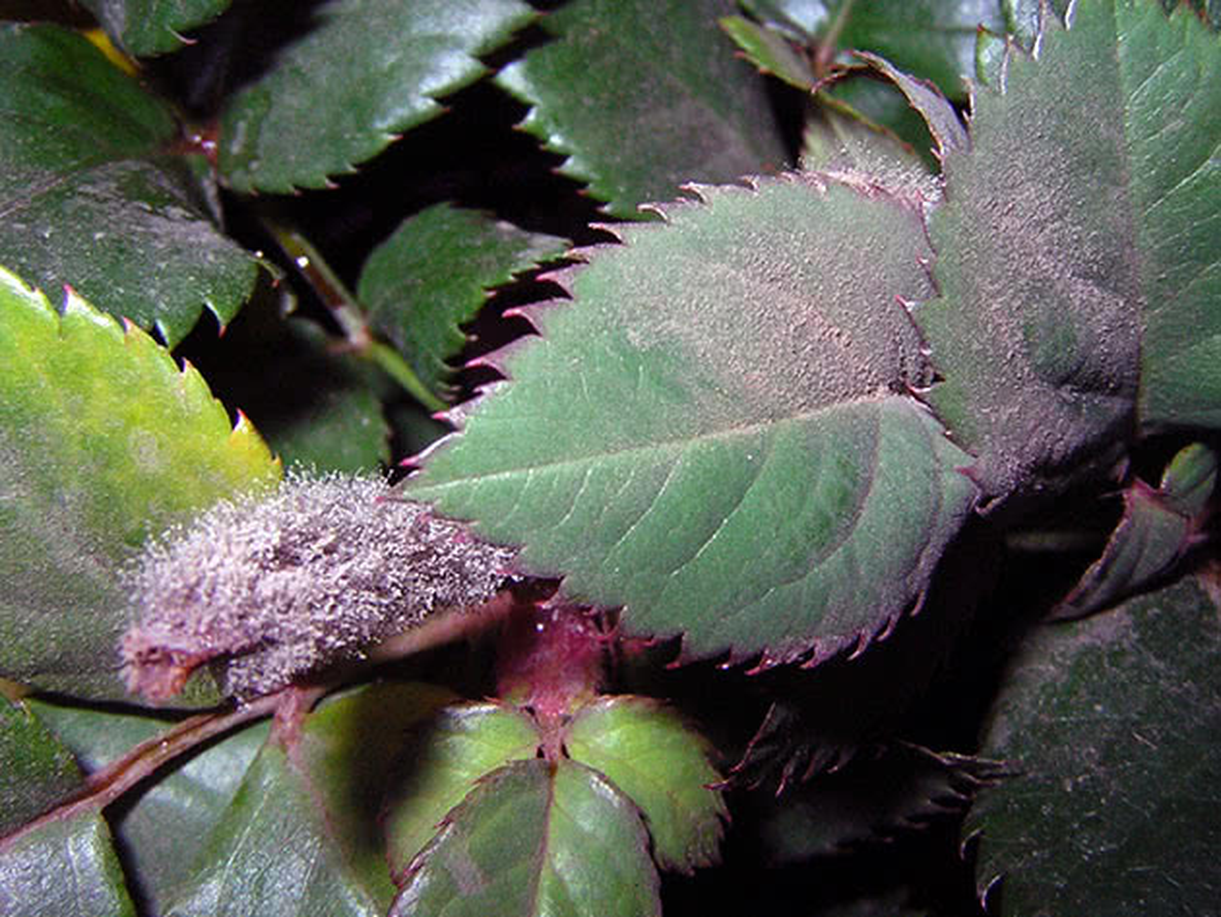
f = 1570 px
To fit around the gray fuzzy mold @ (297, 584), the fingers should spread 1.1cm.
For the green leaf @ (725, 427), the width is 2.9cm.
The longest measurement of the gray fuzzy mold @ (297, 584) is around 2.4cm.
